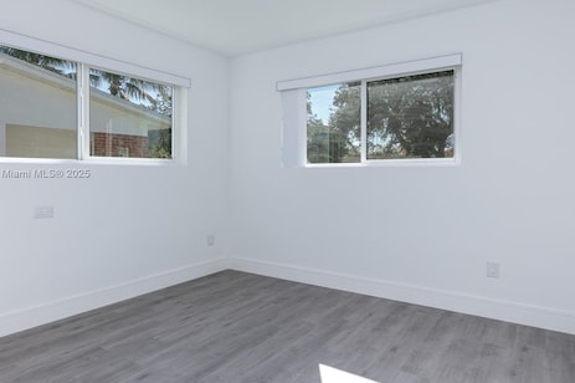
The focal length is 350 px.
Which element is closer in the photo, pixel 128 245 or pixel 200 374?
pixel 200 374

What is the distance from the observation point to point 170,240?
419 centimetres

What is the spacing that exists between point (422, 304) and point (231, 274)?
7.69 ft

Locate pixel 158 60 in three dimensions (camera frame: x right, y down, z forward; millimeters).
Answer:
(-1382, -1436, 3976)

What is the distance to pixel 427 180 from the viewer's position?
3249 millimetres

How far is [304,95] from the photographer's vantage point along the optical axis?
421 cm

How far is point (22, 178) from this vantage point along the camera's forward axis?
3.08 m

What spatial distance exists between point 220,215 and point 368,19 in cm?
294

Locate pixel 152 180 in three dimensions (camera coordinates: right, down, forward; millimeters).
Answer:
(-1419, -125, 3977)

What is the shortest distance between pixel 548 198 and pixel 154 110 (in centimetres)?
399

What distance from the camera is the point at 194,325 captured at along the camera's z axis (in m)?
3.09

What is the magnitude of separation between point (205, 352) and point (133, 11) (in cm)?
305

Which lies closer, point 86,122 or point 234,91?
point 86,122

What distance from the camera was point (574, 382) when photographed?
198cm

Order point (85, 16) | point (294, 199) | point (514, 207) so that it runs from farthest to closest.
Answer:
point (294, 199)
point (85, 16)
point (514, 207)

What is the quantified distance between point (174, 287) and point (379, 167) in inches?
102

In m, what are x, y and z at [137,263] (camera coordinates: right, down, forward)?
(-1.51, 0.72, 3.89)

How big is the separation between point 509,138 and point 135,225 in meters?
3.67

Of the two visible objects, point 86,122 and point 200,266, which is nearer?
point 86,122

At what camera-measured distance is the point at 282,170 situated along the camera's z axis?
170 inches

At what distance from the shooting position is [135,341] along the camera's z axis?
2834 millimetres

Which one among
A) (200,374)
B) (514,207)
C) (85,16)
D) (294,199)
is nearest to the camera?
(200,374)

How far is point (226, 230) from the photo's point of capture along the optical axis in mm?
4824
